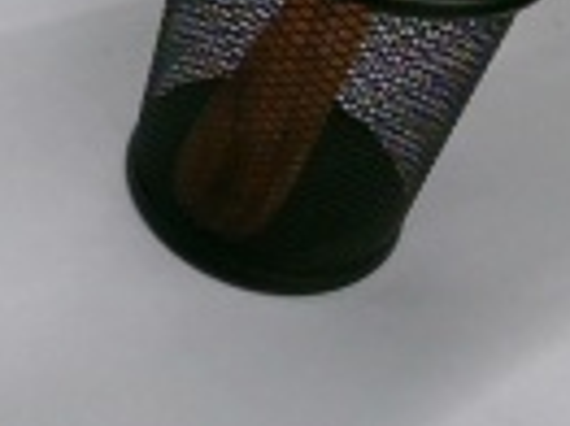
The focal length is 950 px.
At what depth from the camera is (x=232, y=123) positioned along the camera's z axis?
0.221 meters

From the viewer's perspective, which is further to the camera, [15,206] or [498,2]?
[15,206]

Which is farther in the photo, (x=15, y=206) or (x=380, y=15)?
(x=15, y=206)

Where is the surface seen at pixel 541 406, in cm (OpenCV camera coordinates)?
(6.6, 5.0, 25.4)

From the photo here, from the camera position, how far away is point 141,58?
30.6 cm

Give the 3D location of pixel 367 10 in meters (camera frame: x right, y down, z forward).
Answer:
(0.016, -0.041, 0.190)

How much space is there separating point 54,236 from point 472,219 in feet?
0.416

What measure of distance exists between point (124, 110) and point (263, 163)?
7.8 cm

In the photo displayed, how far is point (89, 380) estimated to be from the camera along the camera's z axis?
22.3cm

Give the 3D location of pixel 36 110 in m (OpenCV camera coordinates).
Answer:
(-0.075, -0.031, 0.278)

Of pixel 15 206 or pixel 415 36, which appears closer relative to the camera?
pixel 415 36

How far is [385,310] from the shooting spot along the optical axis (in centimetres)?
26.1

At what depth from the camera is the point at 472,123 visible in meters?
0.326

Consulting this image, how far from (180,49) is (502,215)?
126mm

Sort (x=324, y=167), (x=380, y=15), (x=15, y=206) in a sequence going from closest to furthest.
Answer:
1. (x=380, y=15)
2. (x=324, y=167)
3. (x=15, y=206)

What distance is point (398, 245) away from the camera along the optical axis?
278mm

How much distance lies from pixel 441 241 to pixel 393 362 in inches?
1.95

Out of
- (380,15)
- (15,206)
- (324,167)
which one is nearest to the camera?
(380,15)

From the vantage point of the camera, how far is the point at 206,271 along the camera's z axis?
25.3 centimetres

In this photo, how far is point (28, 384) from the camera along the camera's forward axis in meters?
0.217

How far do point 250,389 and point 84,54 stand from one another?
128mm

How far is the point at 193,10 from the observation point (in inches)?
8.42

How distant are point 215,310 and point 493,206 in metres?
0.103
